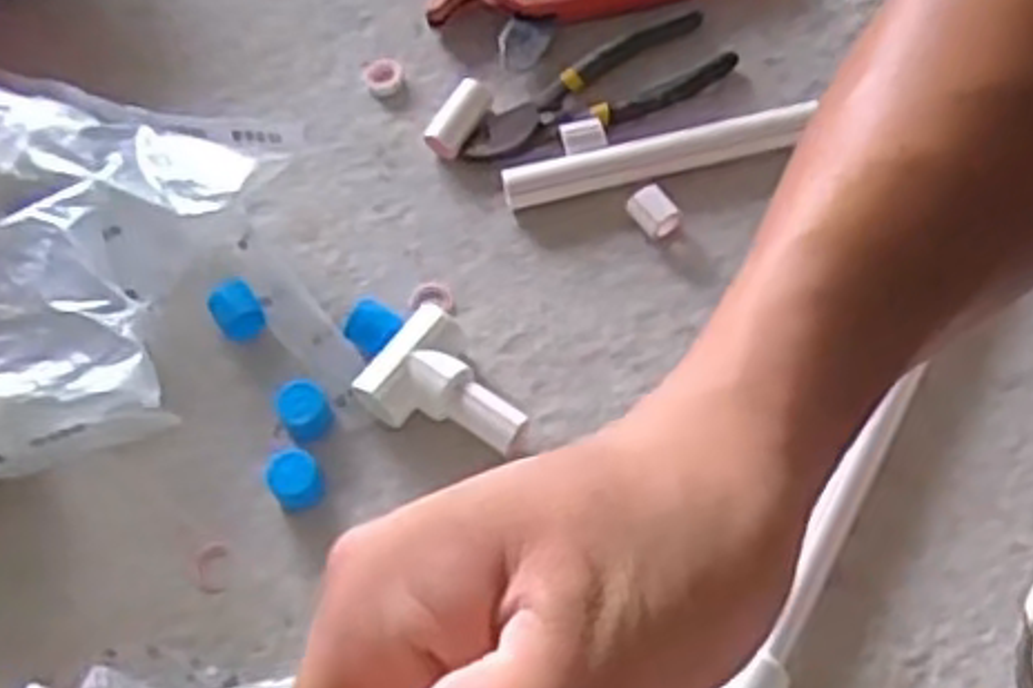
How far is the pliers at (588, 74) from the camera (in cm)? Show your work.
Edge pixels: (463, 162), (735, 53)
Real size parallel to the image plane ≈ 16.0 cm
Size in pixels = sqrt((735 - 463)^2 + (162 - 53)^2) = 293 px
Focal length ≈ 1240 px
Distance from the camera = focal length * real size / size in pixels = 1240 * 16.0 / 293 = 67.7 cm
